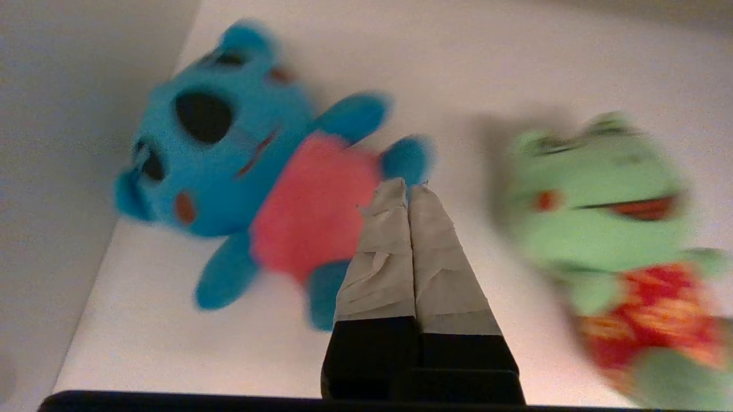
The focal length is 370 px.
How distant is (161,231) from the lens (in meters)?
0.240

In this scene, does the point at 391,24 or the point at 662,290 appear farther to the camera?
the point at 391,24

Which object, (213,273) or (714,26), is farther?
(714,26)

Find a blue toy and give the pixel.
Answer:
(228, 154)

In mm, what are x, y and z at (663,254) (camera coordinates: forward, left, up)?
(202, -163, -24)

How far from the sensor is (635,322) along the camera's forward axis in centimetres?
21.0

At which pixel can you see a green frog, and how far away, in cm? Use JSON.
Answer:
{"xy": [607, 228], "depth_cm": 20.3}

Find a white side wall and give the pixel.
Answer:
[62, 172]

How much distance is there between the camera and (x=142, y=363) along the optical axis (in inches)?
8.39

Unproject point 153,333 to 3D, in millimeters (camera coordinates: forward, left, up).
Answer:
(219, 127, -73)

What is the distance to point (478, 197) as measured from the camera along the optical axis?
272mm

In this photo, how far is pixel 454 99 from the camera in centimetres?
29.7

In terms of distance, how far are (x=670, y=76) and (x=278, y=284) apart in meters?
0.381

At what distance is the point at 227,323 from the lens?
225 millimetres

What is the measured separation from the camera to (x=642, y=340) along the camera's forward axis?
0.208 m

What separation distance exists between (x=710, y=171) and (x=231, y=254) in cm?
37.8

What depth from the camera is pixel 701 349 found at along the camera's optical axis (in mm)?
194

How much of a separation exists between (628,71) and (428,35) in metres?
0.183

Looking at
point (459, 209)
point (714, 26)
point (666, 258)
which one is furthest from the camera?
point (714, 26)

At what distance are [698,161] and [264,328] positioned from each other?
1.194 feet
